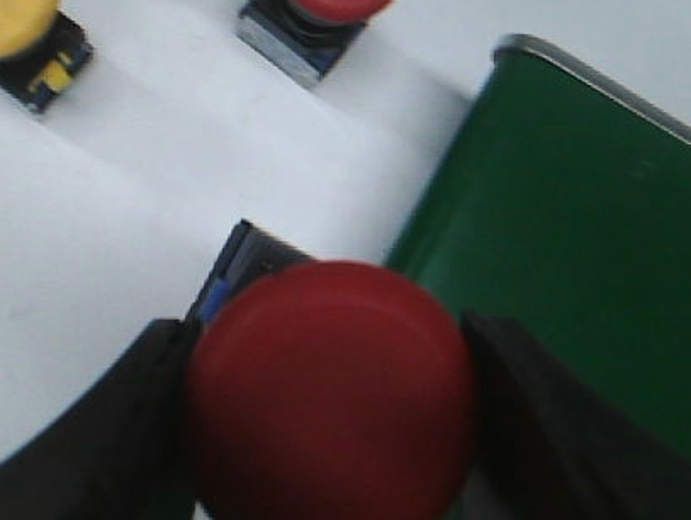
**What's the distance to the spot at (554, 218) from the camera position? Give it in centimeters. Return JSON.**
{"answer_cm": 23.4}

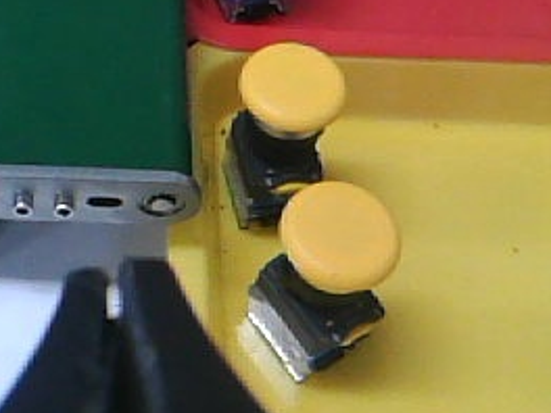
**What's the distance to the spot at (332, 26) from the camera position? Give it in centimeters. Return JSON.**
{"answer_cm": 47.5}

